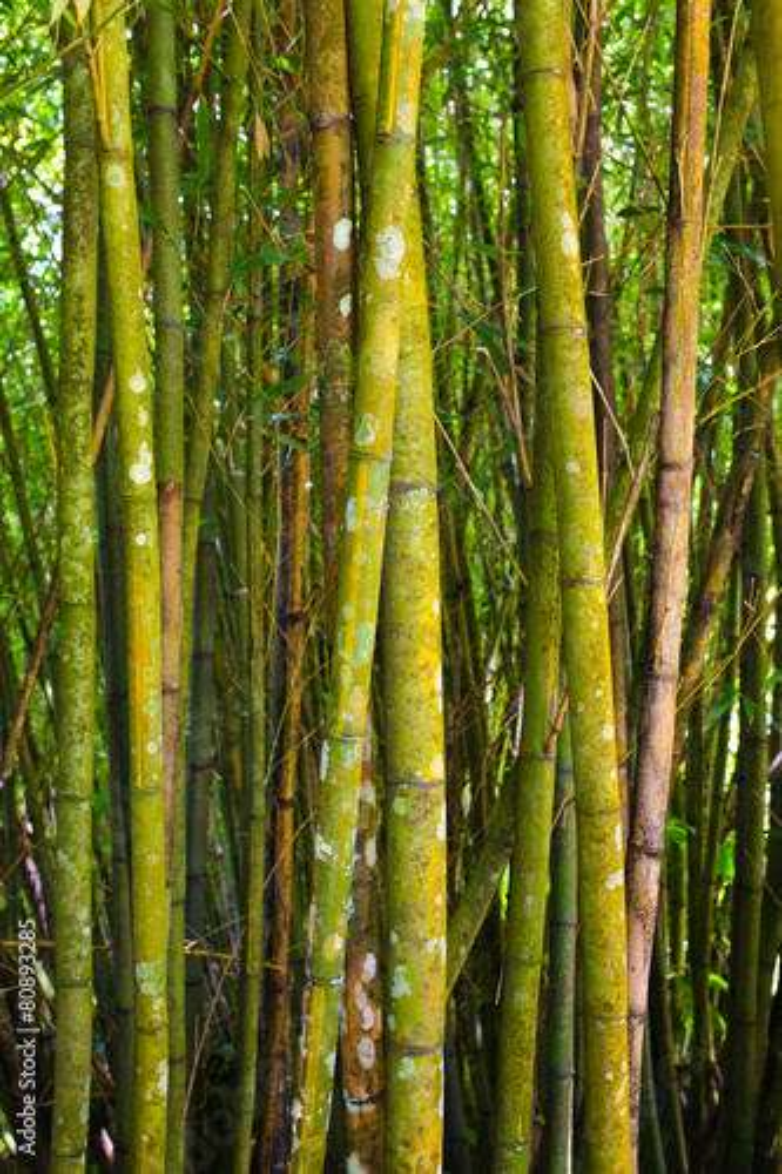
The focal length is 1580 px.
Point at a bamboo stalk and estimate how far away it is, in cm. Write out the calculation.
Position in the image: (81, 632)
Edges: (71, 1168), (81, 50)
Size in pixels = √((81 - 71)² + (1168 - 50)²) = 1118 px
Actual size ≈ 210.0 cm
Distance = focal length × actual size / size in pixels = 1580 × 210.0 / 1118 = 296.8 cm
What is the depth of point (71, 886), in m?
2.984
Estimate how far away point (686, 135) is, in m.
2.774
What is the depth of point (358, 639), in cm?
245.9
